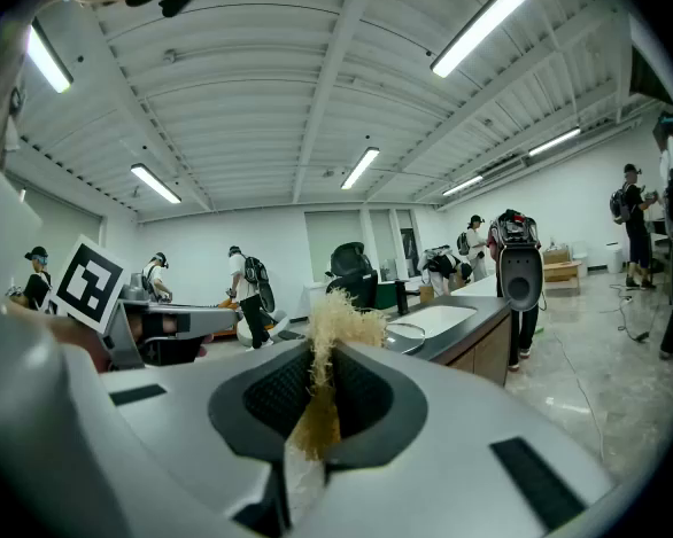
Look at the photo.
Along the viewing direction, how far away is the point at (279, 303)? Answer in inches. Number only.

143.0

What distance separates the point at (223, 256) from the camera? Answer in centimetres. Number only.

329.1

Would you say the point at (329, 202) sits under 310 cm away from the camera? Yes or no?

no

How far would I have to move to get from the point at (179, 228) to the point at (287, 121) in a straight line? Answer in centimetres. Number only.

332.0

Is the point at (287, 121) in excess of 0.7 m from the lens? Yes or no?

yes

